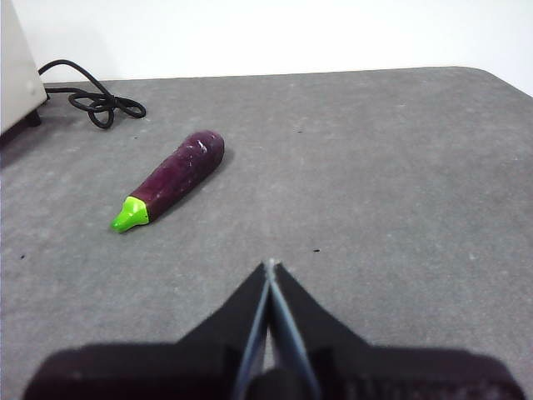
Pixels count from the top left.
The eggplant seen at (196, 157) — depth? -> Depth: 0.387m.
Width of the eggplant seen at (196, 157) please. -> I'd estimate 0.037m.
